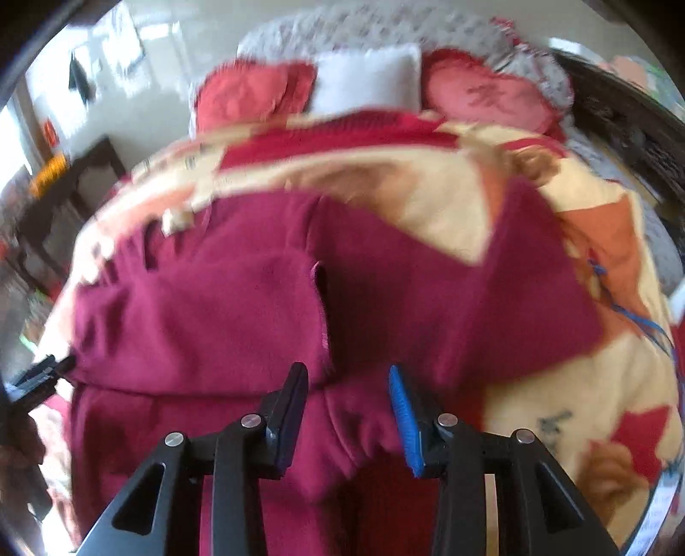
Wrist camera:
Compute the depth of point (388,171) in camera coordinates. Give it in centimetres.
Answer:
21.4 centimeters.
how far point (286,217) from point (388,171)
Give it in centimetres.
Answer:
10.6 centimeters.
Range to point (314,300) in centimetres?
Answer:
14.8 centimeters.
